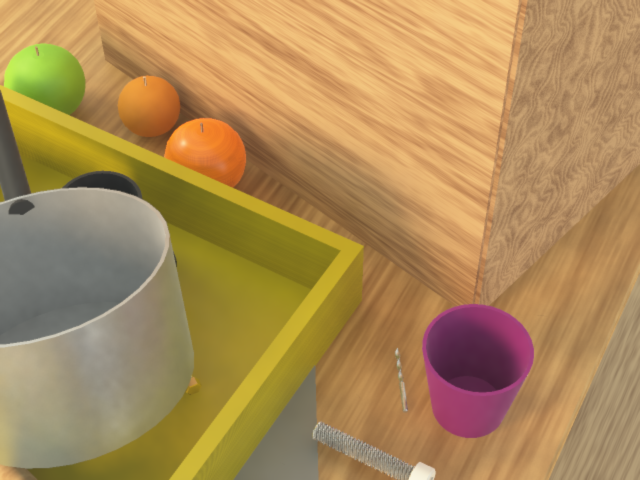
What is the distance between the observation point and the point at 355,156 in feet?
3.308

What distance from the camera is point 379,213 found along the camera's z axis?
103.4 cm

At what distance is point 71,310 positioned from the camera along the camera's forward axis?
1.000 m

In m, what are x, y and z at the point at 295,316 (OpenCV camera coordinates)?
(-0.019, 0.061, 0.935)

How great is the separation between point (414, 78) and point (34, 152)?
1.399 feet

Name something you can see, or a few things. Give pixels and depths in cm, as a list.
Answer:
- bolt (371, 454): 91.5 cm

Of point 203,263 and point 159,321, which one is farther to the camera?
point 203,263

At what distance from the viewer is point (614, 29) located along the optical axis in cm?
90.4

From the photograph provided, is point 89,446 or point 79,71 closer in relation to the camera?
point 89,446

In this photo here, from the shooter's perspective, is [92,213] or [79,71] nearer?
[92,213]

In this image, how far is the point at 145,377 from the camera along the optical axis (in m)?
0.848

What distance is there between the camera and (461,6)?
31.70 inches

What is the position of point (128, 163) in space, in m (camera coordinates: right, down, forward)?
(-0.172, -0.069, 1.059)

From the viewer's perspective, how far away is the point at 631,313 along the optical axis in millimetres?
2201

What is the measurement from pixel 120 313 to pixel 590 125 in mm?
425

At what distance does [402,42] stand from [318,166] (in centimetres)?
21.4

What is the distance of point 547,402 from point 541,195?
17.1cm

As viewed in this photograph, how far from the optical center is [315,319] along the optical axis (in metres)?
0.945
